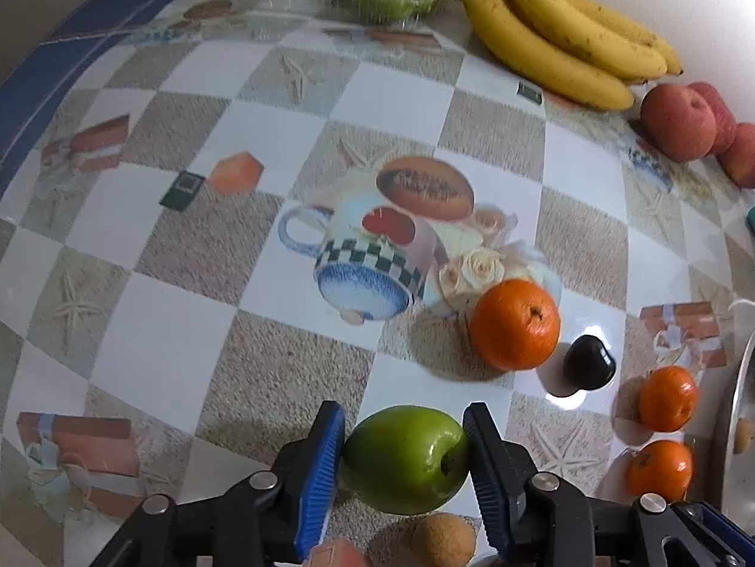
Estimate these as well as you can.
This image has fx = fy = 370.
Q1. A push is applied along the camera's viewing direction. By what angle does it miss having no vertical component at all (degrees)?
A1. 69

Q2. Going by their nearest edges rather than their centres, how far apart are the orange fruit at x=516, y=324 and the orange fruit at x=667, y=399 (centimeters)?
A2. 6.9

